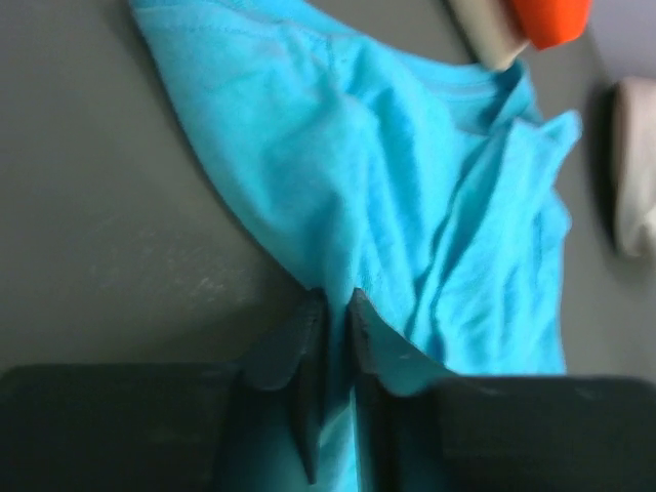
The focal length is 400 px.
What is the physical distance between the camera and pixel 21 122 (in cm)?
9.6

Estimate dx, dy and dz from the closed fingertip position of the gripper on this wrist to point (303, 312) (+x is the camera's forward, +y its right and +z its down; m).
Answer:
(-0.033, -0.009, 0.000)

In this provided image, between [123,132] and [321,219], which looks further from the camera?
[321,219]

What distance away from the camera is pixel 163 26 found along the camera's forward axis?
114 mm

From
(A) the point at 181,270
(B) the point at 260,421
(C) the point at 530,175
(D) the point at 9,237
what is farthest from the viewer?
(C) the point at 530,175

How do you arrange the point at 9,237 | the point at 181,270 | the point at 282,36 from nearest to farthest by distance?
1. the point at 9,237
2. the point at 181,270
3. the point at 282,36

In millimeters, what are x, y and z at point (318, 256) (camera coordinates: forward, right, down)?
(137, -5, 3)

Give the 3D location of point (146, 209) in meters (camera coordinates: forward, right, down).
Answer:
(0.113, -0.053, -0.010)

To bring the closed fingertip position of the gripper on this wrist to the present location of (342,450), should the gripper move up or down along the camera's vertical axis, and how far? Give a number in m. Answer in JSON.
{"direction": "down", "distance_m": 0.046}

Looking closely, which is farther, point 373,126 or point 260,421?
point 373,126

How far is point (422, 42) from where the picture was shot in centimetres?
19.8

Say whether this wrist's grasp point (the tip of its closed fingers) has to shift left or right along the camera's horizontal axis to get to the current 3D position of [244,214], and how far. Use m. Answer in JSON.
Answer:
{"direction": "left", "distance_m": 0.030}

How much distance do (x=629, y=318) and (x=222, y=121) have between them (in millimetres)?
406

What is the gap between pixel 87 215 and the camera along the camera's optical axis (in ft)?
0.339

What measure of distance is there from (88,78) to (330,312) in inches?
3.79

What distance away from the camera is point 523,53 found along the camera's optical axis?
266mm

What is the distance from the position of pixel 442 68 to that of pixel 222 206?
14.6 cm

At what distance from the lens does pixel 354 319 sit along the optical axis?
0.110 metres

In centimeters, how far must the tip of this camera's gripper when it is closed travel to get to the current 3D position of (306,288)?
1.3

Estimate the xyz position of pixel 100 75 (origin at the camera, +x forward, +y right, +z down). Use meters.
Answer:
(0.108, -0.063, -0.047)

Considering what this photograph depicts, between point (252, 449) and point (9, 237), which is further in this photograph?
point (9, 237)

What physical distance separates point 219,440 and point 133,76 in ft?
0.362

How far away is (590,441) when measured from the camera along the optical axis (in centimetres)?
3.0

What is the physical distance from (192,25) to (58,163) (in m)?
0.055

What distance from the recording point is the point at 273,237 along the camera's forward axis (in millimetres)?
133

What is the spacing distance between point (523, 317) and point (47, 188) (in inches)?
8.16

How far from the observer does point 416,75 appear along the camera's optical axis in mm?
193
